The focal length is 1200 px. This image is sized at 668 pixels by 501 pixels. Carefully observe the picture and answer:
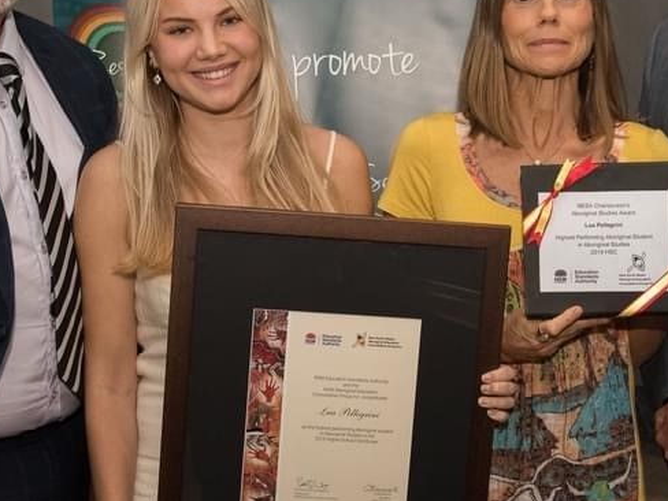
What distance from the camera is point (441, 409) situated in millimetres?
1892

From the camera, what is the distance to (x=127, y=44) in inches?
82.9

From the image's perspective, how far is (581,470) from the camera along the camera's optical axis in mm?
2173

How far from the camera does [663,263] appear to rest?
6.56 feet

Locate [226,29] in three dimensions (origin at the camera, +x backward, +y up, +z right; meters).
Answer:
(-2.07, 0.38, -0.19)

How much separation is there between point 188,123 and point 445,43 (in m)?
1.45

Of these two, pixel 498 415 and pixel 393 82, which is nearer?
pixel 498 415

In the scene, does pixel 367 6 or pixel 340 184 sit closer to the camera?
pixel 340 184

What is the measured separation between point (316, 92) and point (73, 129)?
45.5 inches

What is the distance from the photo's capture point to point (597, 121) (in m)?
2.32

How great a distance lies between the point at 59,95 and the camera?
2529 millimetres

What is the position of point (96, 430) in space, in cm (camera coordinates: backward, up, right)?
(-211, -32, -42)

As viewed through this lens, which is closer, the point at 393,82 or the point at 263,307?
the point at 263,307

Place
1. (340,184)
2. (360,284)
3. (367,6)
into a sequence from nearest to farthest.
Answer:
(360,284), (340,184), (367,6)

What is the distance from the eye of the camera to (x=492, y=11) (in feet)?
7.45

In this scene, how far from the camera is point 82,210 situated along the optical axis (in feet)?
7.00

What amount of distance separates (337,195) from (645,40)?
5.19 meters

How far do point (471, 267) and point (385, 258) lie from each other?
0.13 metres

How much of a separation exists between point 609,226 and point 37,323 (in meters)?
1.07

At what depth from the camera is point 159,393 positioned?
211 cm

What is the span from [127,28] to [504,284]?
0.81 m

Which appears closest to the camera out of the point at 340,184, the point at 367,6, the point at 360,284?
the point at 360,284

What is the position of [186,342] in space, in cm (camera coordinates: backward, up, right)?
(-187, -14, -23)
